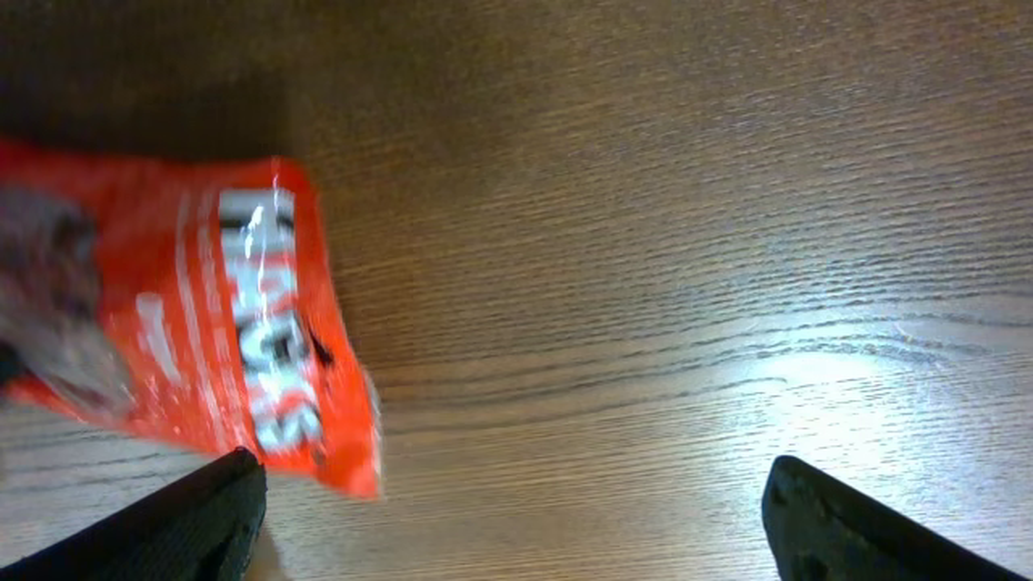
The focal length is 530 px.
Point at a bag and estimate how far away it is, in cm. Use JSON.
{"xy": [173, 328], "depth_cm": 14.7}
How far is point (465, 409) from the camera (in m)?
0.192
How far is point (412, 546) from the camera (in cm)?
21.6
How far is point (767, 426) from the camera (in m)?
0.185
